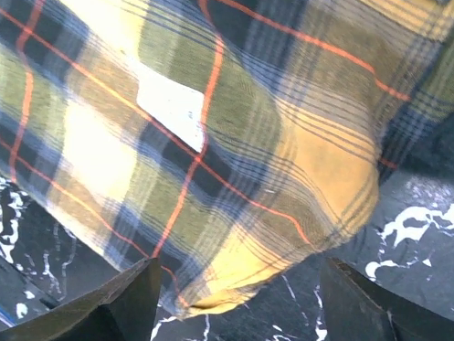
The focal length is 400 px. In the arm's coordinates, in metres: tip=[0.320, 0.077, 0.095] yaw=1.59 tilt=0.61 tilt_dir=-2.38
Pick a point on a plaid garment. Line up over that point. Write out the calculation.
Plaid garment: at (191, 113)
Going straight down, the gripper lands at: (283, 196)
Error right in the image ≈ -0.045 m
Error up in the image ≈ 0.041 m
Image right, in the arm's axes = (cos(yaw), sin(yaw)) = (cos(1.59), sin(1.59)) = (-0.019, 1.000)
Image up, in the arm's axes = (-sin(yaw), cos(yaw)) = (-1.000, -0.019)
Move = error right × image right + error up × image up = -0.045 × (-0.019, 1.000) + 0.041 × (-1.000, -0.019) = (-0.040, -0.046) m
Target = tip + move = (0.320, 0.077) + (-0.040, -0.046) = (0.280, 0.031) m
Length of the move = √((-0.040)² + (-0.046)²) = 0.061 m
Lined up before moving (within 0.02 m)? 0.061 ≥ 0.02, so no
